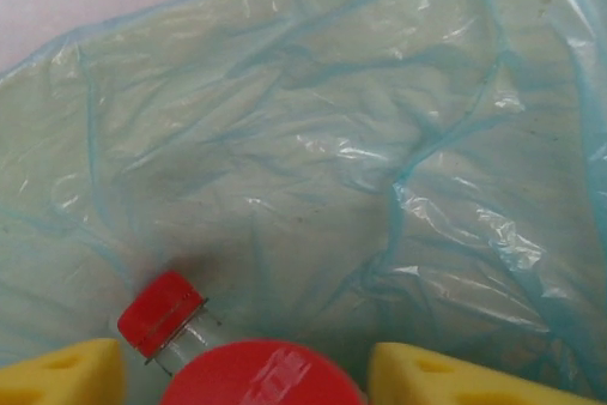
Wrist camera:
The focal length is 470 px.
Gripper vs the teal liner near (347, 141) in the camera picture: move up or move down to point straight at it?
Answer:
Up.
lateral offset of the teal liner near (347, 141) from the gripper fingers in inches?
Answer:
1.1 inches to the right.
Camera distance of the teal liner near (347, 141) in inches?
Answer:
5.3 inches.
